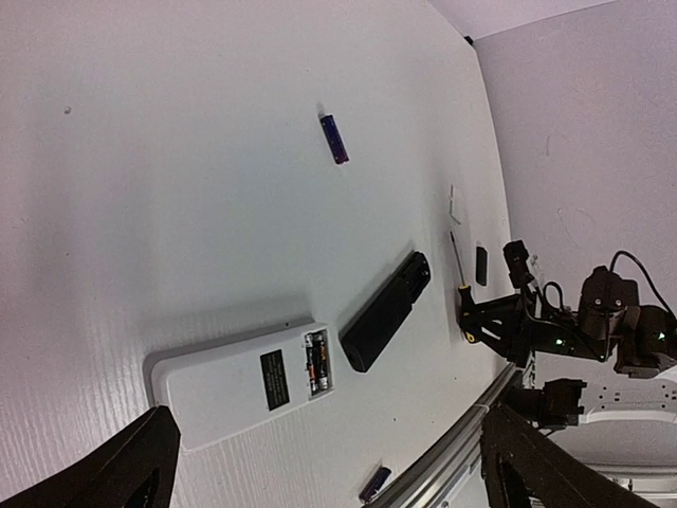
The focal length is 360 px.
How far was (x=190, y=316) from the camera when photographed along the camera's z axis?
0.642ft

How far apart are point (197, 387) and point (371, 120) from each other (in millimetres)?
294

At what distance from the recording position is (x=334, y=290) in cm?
28.6

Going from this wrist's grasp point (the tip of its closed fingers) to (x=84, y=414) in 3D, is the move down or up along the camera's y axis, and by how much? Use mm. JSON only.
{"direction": "down", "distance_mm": 32}

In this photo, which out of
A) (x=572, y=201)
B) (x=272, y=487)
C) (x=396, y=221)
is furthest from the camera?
(x=572, y=201)

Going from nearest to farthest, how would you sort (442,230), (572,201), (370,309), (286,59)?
1. (286,59)
2. (370,309)
3. (442,230)
4. (572,201)

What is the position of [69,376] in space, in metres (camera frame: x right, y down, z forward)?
(-0.130, 0.064, 0.139)

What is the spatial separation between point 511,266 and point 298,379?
0.960 ft

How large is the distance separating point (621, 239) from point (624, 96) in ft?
1.00

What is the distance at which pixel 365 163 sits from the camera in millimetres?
334

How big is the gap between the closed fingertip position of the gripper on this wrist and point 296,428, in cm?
17.1

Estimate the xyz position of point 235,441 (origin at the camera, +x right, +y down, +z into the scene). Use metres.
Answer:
(-0.061, 0.125, 0.205)

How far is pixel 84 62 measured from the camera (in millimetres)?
153

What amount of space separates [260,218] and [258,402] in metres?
0.12

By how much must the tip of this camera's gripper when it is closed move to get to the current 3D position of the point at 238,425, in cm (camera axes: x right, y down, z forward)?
(-5.3, 5.2, 9.7)

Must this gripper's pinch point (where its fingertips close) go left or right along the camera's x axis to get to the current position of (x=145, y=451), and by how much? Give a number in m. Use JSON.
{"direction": "left", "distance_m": 0.047}

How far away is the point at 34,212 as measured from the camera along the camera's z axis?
0.14 metres

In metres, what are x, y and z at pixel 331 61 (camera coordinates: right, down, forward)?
(0.002, -0.177, 0.313)

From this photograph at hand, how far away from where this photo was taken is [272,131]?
0.25 meters

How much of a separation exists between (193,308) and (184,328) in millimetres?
13

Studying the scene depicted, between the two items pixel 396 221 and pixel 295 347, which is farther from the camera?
pixel 396 221

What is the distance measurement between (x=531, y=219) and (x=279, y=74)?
2.186 feet

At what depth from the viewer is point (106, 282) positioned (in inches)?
6.35

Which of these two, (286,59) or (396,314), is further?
(396,314)

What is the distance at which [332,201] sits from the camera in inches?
11.61

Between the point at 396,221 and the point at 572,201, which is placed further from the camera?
the point at 572,201

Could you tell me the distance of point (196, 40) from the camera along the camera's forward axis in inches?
8.21
